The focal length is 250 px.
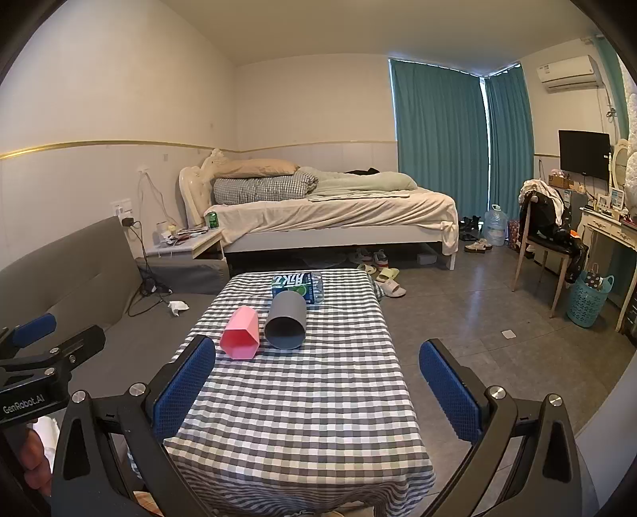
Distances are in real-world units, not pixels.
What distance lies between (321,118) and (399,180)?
147.3cm

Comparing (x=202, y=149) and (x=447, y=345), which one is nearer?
(x=447, y=345)

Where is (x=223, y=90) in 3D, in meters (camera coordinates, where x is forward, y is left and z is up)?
(2.241, 1.151, 2.135)

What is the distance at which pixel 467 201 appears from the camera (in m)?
3.073

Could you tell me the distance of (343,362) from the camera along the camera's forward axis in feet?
1.202

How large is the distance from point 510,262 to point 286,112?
316.1cm

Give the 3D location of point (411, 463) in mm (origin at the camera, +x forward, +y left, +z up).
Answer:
(192, -103, -219)

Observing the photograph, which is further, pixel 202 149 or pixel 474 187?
pixel 474 187

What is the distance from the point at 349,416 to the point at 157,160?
1.834 metres

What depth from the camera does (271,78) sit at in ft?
8.308

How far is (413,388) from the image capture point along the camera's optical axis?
2.752 ft

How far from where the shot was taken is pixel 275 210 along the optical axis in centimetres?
173.8

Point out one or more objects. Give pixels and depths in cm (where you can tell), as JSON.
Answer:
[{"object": "green drink carton", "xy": [290, 282], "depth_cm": 51.9}, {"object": "clear water bottle", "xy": [316, 287]}]

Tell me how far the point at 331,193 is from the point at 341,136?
135.6cm

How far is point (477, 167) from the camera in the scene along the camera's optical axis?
287.0 cm

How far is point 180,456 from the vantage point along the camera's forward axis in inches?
7.76

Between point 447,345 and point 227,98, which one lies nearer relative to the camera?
point 447,345

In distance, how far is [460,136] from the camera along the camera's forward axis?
2726 millimetres
